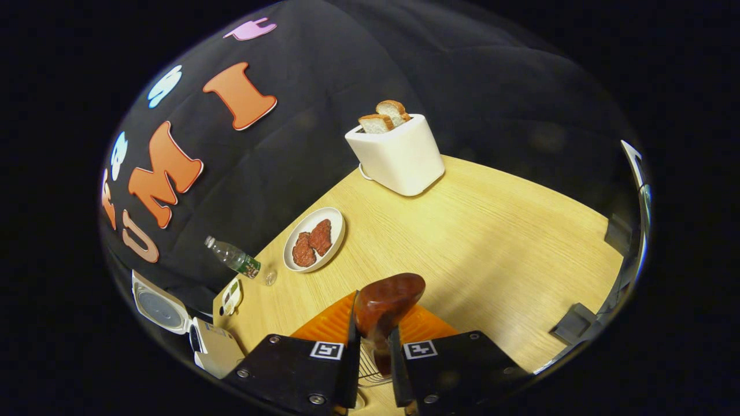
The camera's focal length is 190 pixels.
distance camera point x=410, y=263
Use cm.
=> The camera is 27.6 cm from point x=410, y=263.
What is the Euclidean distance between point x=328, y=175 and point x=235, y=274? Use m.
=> The distance is about 0.648 m.
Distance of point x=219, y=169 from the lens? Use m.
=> 0.433 m, roughly.
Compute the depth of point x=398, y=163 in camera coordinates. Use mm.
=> Point x=398, y=163 sits about 308 mm away.
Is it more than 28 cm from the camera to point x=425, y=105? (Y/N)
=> Y
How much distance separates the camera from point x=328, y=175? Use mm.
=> About 640 mm from the camera.
